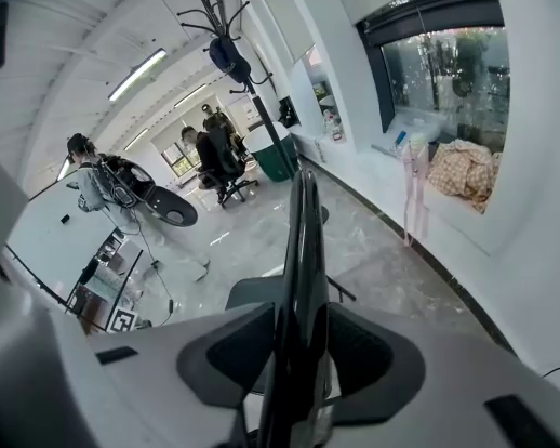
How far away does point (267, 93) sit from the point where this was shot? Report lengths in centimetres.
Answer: 276.0
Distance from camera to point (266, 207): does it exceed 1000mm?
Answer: yes
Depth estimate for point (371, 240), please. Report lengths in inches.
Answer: 37.9
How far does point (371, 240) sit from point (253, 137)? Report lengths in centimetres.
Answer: 240.8
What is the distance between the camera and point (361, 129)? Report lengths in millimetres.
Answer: 846
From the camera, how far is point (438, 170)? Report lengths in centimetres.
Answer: 45.4
